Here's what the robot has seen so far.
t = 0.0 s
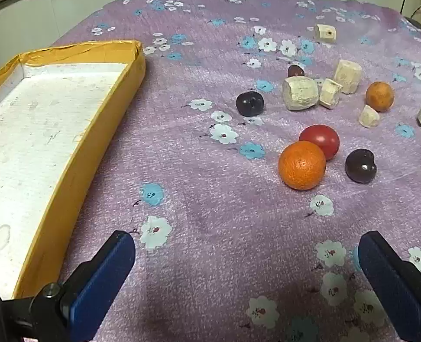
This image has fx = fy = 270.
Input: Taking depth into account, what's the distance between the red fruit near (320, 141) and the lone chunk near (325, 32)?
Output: 0.241 meters
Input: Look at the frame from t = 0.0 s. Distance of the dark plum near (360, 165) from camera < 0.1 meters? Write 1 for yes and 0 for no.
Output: 0
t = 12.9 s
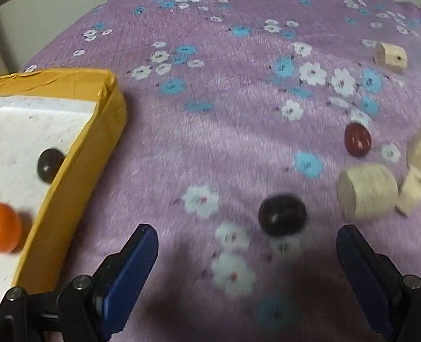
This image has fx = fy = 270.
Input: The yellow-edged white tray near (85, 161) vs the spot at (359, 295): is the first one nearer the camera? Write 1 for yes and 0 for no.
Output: 0
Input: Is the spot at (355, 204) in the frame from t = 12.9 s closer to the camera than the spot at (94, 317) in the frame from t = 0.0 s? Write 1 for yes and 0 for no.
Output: 0
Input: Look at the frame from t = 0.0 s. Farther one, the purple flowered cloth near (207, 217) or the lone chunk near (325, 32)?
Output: the lone chunk
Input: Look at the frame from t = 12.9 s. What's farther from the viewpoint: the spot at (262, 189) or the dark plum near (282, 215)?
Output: the spot at (262, 189)
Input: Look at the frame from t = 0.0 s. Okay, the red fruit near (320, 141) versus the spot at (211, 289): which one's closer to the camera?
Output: the spot at (211, 289)
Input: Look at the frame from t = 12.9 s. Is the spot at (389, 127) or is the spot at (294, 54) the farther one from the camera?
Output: the spot at (294, 54)
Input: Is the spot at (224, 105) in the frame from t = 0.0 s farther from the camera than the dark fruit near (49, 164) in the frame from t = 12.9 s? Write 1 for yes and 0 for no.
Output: 1
